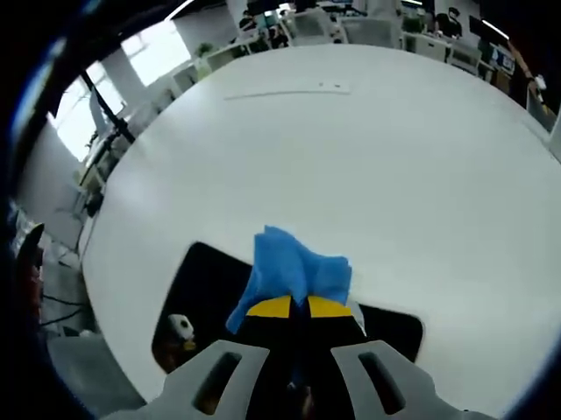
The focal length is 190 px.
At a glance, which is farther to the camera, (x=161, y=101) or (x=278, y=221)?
(x=161, y=101)

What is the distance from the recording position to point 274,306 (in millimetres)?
92

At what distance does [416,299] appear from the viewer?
0.353ft

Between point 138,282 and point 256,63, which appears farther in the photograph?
point 256,63

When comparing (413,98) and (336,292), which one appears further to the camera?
(413,98)

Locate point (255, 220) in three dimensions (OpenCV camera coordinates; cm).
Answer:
(-3.4, 0.5, 17.6)

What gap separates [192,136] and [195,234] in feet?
0.765

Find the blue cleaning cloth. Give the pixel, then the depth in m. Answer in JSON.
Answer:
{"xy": [296, 265], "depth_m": 0.117}

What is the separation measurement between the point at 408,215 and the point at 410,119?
0.170m

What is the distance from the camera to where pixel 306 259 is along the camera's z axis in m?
0.119

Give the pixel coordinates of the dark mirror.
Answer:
(207, 284)

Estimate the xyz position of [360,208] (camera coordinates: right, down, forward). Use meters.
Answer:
(0.062, -0.005, 0.157)

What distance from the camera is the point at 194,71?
3026 millimetres

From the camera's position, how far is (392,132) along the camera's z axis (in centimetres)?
19.6

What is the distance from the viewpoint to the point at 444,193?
14.1 centimetres

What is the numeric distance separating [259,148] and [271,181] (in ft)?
0.215

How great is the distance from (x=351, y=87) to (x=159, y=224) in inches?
15.45

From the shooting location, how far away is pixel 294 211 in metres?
0.171

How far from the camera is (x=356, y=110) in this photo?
0.761ft
